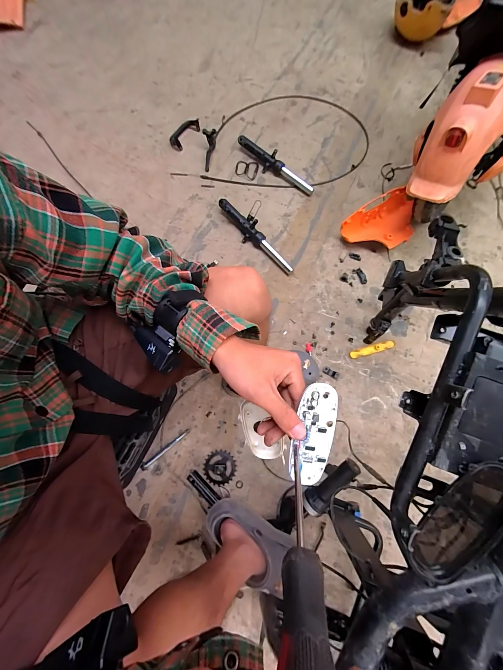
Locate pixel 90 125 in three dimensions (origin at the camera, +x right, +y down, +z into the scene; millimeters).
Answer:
(-587, -763, 962)

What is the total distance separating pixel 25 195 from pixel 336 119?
3.879 feet

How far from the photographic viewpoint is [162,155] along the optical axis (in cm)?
95.2

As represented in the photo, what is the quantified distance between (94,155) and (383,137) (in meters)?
1.114

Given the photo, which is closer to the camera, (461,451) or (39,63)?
(461,451)

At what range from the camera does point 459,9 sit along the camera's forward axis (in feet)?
3.621

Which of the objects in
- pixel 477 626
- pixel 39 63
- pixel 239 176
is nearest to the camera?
pixel 477 626

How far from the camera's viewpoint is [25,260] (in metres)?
0.259

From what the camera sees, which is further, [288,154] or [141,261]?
[288,154]

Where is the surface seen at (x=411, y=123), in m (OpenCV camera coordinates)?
(0.633, -0.835, 1.043)

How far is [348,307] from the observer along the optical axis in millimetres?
866

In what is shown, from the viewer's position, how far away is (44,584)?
25.9cm

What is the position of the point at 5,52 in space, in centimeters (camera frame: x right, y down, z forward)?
(-100.4, -115.7, 108.0)

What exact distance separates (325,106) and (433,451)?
125.9 centimetres

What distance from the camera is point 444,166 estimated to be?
685 mm

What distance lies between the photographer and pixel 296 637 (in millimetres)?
139

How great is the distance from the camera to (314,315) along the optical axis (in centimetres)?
84.9

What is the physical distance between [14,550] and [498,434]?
510 millimetres

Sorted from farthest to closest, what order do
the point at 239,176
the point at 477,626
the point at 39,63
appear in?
the point at 39,63
the point at 239,176
the point at 477,626

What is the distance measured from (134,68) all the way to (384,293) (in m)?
1.329

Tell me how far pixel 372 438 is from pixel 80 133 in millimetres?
1431

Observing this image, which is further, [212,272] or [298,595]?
[212,272]

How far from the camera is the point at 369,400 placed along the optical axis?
30.81 inches
